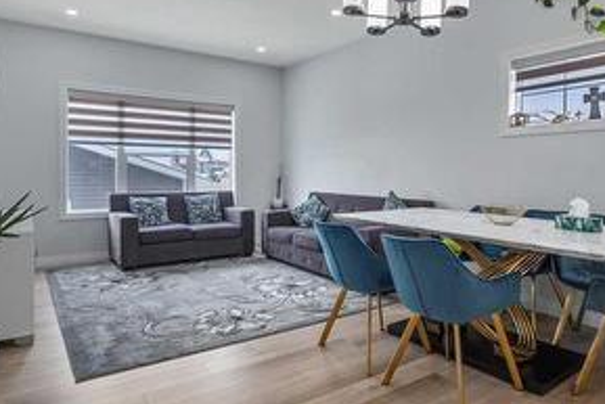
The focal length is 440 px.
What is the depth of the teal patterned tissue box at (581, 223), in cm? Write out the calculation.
Edges: (554, 221), (602, 225)
Actual size ~ 25.6 cm
Size in the image = sqrt((602 - 554)**2 + (225 - 221)**2) = 48 px
Depth = focal length * actual size / size in the image = 440 * 25.6 / 48 = 234.7 cm
